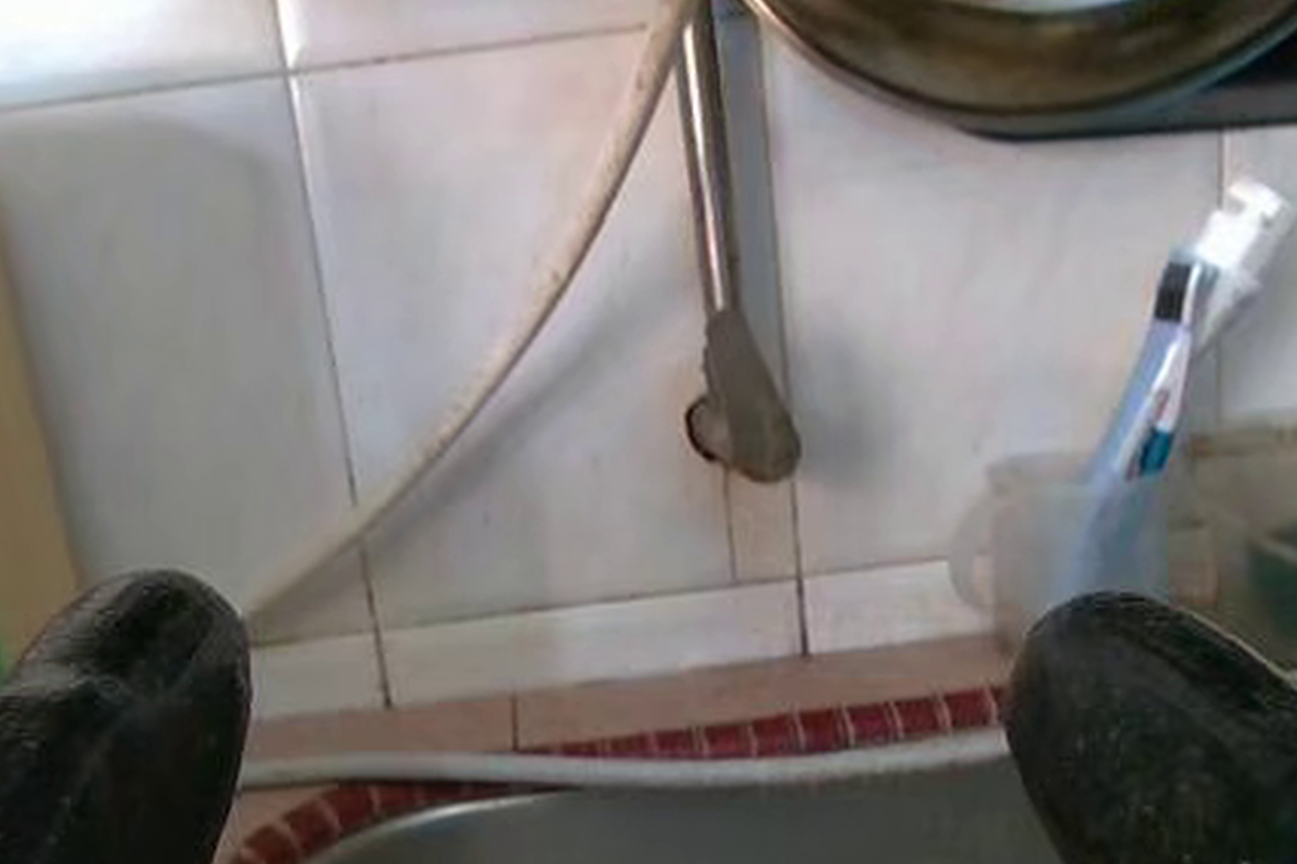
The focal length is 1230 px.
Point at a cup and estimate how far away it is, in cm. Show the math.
Position in the image: (1054, 538)
Opposite edges: (953, 552), (1170, 552)
Apparent size = 1170 - 953 = 217 px
Actual size ≈ 8.6 cm
Distance from the camera = focal length * actual size / apparent size = 1230 * 8.6 / 217 = 48.7 cm
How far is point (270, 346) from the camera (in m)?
0.522
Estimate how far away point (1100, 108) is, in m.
0.473
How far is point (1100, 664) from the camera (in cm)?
9.3
